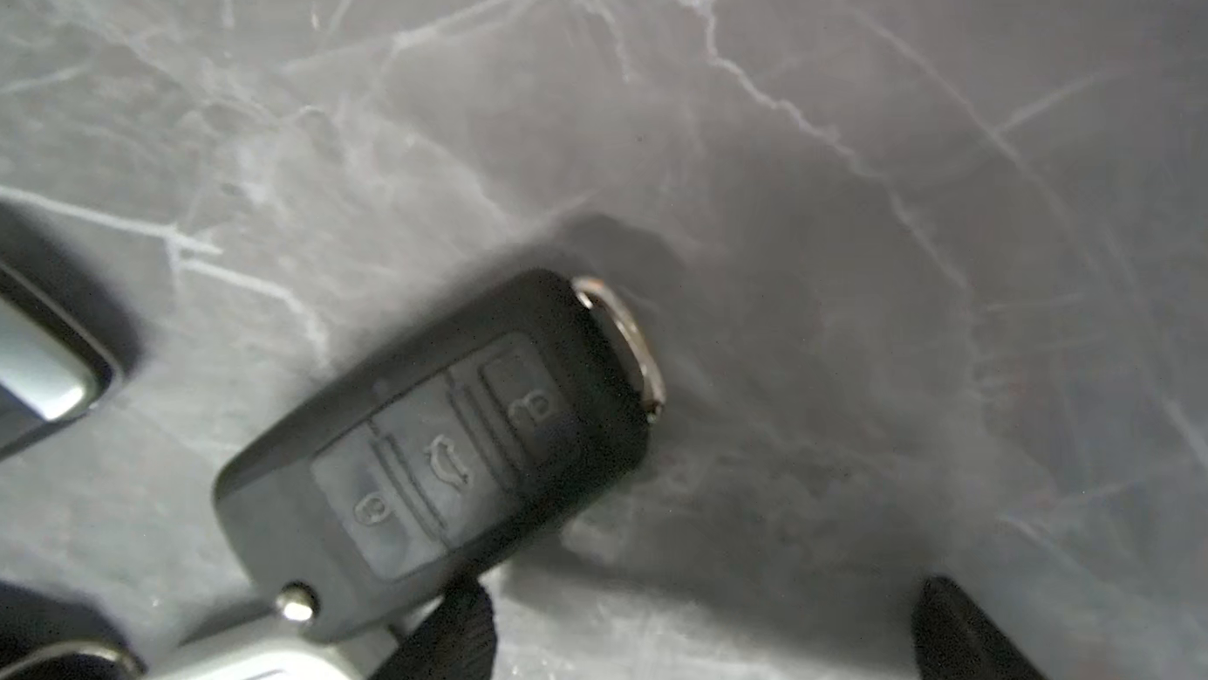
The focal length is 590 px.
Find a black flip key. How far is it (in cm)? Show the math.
Location: (487, 424)
Endpoints: (251, 575), (639, 332)
Size in pixels = sqrt((639 - 251)^2 + (575 - 332)^2) = 458 px
Actual size ≈ 6.7 cm
Depth = focal length * actual size / size in pixels = 590 * 6.7 / 458 = 8.6 cm
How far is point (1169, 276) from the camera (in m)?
0.086
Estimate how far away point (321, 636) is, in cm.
8.9
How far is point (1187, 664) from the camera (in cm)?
9.5
